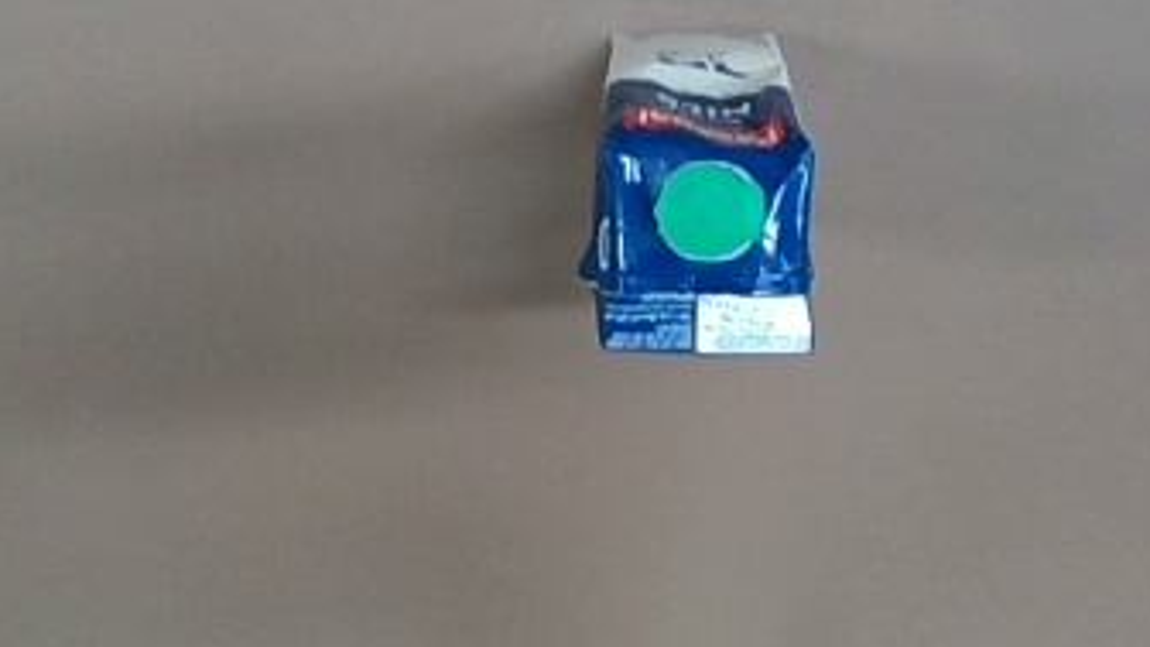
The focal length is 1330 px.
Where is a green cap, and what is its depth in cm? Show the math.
Pixel: (710, 210)
Edge pixels: (655, 212), (764, 212)
Size in pixels = 764 - 655 = 109 px
Actual size ≈ 3.5 cm
Depth = focal length × actual size / size in pixels = 1330 × 3.5 / 109 = 42.7 cm
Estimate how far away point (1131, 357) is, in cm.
64.3
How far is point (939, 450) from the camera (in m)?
0.659
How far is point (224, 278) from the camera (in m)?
0.648
